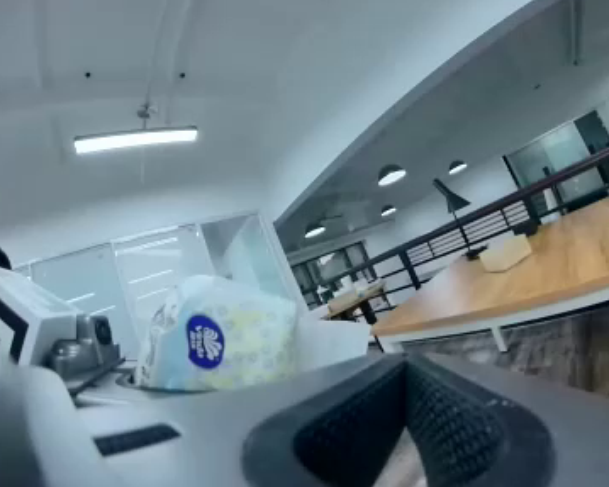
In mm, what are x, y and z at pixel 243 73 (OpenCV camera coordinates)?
(-901, -2096, 3043)

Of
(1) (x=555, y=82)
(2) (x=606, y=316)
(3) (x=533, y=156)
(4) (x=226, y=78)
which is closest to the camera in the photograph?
(2) (x=606, y=316)

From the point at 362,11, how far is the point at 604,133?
288.87 inches

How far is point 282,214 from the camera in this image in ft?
12.910

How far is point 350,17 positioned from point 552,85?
589.4cm

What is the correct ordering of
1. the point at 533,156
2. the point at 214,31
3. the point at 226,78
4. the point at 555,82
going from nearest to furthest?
the point at 214,31, the point at 226,78, the point at 555,82, the point at 533,156

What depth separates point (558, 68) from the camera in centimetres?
321.0

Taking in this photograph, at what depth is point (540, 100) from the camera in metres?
4.032

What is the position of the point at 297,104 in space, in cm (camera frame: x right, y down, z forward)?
(-17.1, -174.8, 311.5)

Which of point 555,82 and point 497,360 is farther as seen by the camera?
point 555,82

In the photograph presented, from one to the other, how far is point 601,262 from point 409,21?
235.7 centimetres

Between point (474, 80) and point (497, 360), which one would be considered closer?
point (497, 360)

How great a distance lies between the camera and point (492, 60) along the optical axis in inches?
124.71

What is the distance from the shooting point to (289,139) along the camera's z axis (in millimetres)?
3424

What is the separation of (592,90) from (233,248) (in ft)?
27.705

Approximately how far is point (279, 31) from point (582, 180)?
7.990m

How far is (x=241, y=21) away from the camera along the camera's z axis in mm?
2365

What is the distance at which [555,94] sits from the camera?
3649 millimetres

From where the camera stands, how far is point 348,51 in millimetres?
2249

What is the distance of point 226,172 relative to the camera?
405.8 cm

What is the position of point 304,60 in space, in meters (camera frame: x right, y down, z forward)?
(-0.140, -2.194, 2.793)

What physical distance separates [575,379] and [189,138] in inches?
143.33

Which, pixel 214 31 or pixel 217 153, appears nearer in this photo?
pixel 214 31
